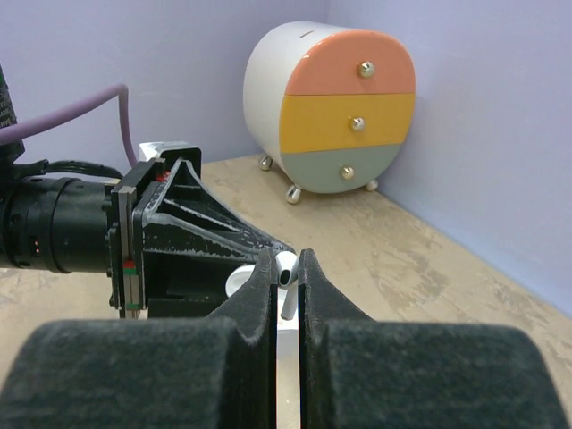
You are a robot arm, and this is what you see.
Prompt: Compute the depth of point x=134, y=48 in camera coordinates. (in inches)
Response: Point x=134, y=48 sits about 21.4 inches away.

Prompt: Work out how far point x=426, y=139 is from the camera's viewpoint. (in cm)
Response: I'd estimate 56.1 centimetres.

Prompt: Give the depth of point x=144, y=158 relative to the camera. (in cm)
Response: 26.8 centimetres.

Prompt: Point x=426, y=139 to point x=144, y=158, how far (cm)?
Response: Close to 44.8 centimetres.

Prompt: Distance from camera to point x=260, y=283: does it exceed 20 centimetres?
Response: No

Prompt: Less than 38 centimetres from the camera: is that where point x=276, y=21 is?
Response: No

